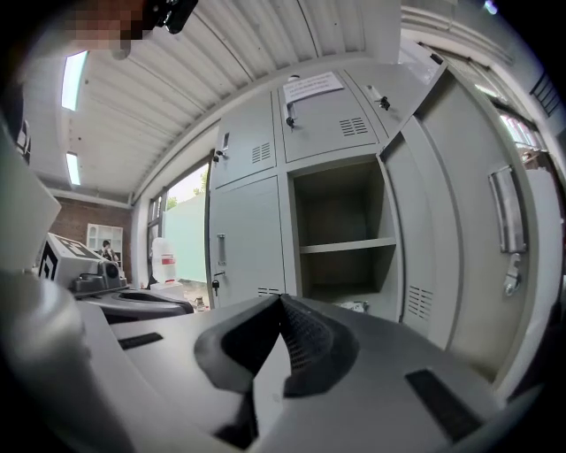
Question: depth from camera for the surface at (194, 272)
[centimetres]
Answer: 165.3

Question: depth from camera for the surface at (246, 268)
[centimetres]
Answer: 37.9

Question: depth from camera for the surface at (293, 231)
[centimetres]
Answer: 34.0

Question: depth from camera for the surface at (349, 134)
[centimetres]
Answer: 29.8

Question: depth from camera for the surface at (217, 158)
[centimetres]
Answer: 44.9

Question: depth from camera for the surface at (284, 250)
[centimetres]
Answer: 33.8

